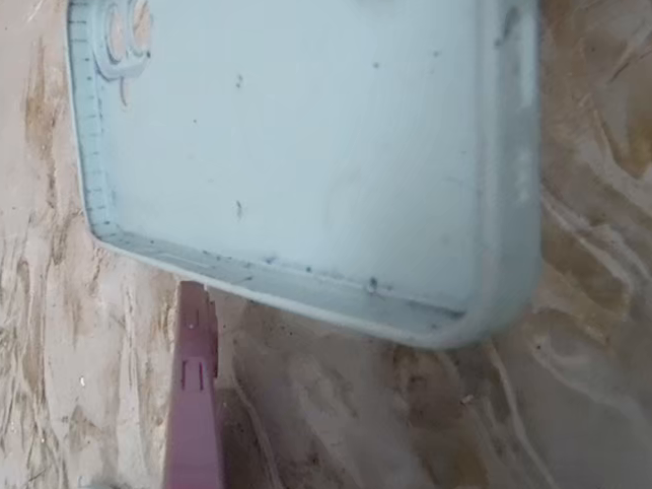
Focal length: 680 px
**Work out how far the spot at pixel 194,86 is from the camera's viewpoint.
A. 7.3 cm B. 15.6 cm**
B

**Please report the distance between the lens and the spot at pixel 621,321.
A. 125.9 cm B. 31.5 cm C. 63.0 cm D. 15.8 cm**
D

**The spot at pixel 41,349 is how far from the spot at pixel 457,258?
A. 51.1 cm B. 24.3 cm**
B

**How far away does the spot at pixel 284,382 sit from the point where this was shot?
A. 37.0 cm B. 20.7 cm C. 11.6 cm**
B

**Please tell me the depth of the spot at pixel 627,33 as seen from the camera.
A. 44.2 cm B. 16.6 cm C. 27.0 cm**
B

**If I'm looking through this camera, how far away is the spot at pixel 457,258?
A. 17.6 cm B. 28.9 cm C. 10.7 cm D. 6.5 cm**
C

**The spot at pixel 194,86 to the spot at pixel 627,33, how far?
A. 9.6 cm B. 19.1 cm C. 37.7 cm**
A

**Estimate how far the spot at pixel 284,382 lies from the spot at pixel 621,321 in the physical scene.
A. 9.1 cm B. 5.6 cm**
A

